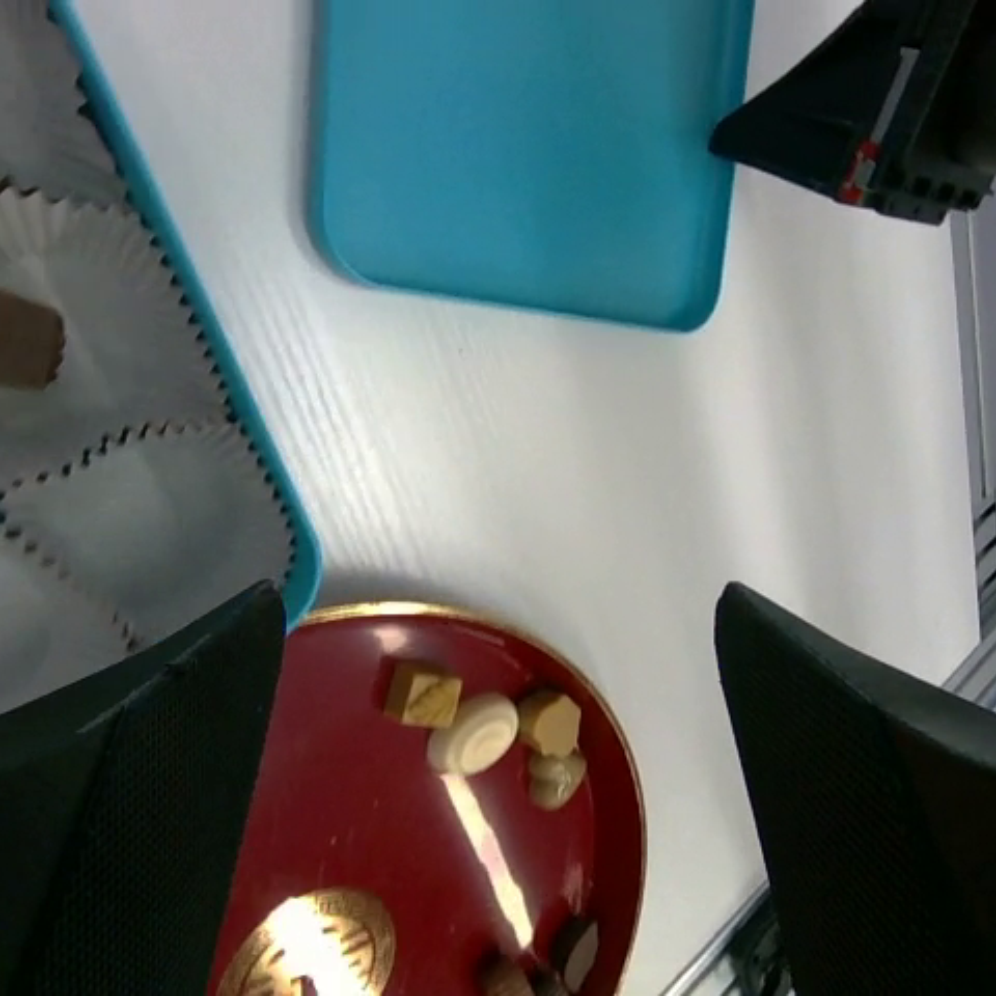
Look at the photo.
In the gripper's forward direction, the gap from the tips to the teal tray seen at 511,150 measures 0.206 meters.
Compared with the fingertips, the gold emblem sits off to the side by 0.067 meters left.
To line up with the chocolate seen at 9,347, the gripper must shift left.
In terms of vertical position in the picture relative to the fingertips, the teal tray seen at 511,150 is further up.
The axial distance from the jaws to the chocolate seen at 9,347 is 0.075 meters.
